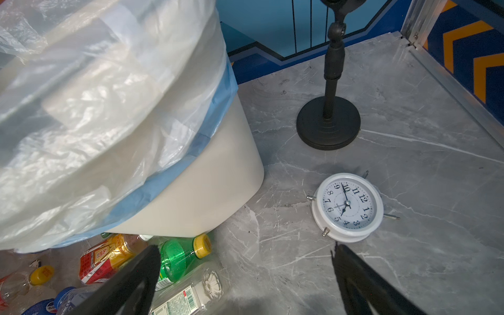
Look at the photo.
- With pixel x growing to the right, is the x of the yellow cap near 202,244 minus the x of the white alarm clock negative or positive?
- negative
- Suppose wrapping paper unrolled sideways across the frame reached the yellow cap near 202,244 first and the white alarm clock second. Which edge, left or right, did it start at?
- left
